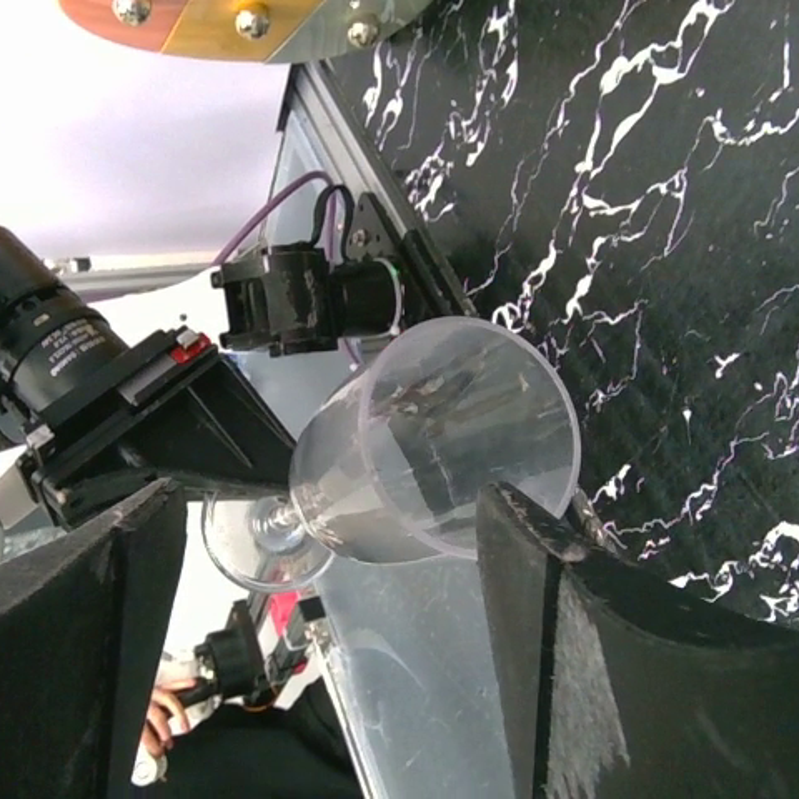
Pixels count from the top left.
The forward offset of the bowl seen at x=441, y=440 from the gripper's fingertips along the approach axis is 1.5 cm.
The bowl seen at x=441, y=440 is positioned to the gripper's right.
